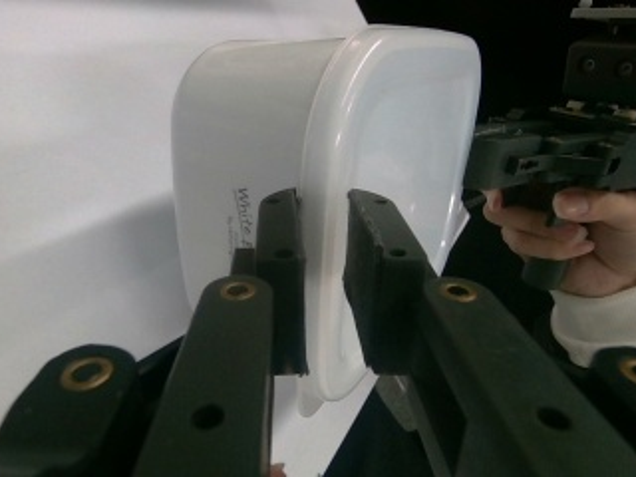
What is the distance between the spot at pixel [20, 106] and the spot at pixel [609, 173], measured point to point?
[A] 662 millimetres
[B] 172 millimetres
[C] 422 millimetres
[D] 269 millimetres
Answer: [D]
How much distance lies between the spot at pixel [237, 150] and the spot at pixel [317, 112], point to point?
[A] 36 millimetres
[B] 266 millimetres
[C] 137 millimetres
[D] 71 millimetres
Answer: [A]
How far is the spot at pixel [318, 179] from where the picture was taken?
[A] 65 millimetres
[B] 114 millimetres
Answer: [B]
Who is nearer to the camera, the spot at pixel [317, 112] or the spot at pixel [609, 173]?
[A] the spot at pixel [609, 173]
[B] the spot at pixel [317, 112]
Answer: [B]
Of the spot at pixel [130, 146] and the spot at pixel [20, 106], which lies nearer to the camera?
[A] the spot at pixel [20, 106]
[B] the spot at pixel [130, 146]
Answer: [A]
